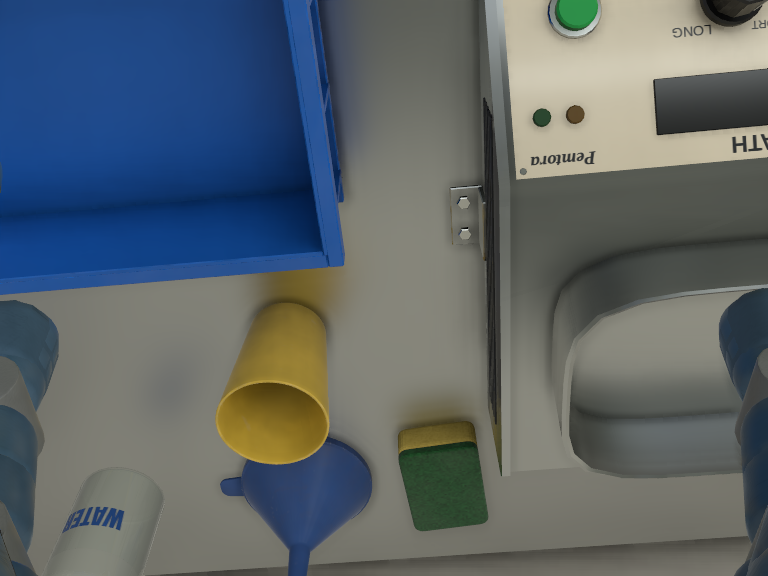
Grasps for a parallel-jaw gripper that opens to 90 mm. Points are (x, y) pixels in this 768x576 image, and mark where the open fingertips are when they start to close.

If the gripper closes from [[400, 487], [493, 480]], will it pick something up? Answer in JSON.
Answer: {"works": true}

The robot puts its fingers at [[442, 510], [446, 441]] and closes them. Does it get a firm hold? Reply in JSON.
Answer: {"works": false, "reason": "finger_hits_object"}

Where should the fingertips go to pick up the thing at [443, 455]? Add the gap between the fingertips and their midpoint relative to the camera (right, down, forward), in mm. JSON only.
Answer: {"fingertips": [[392, 475], [493, 462]], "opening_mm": 87, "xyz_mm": [51, 156, 627]}

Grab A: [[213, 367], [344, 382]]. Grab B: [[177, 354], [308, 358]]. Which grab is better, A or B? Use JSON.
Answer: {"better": "A", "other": "finger_hits_object"}

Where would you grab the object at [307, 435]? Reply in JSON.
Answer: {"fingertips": [[211, 382], [342, 403]]}

